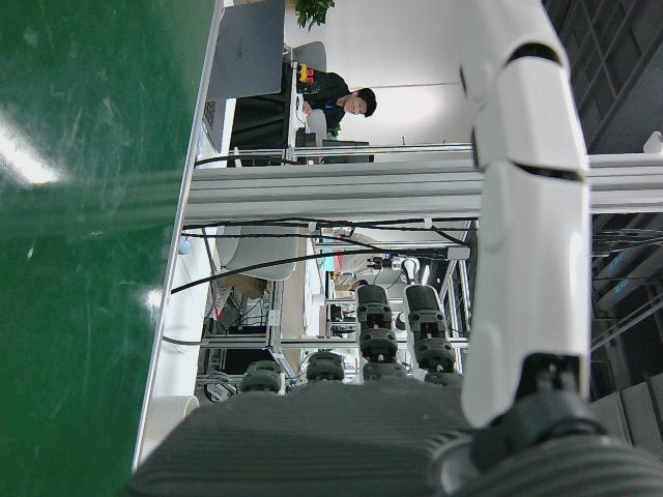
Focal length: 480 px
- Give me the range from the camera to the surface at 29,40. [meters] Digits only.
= 0.209
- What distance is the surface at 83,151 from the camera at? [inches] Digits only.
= 9.8
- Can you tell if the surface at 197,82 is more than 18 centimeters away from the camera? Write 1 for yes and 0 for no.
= 1
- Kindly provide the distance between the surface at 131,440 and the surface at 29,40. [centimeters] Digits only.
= 22.4
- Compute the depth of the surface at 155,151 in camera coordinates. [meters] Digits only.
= 0.337
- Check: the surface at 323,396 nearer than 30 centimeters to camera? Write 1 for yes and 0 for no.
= 1
